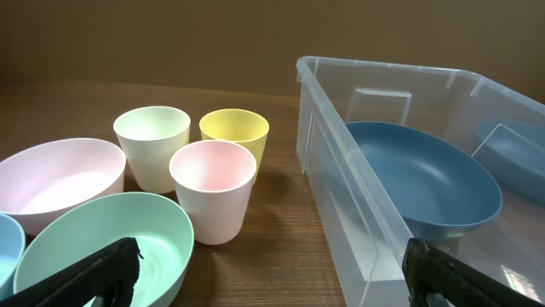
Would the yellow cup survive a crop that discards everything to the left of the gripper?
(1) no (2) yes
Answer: 1
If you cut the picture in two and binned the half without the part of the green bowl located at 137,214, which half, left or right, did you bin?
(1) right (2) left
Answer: 1
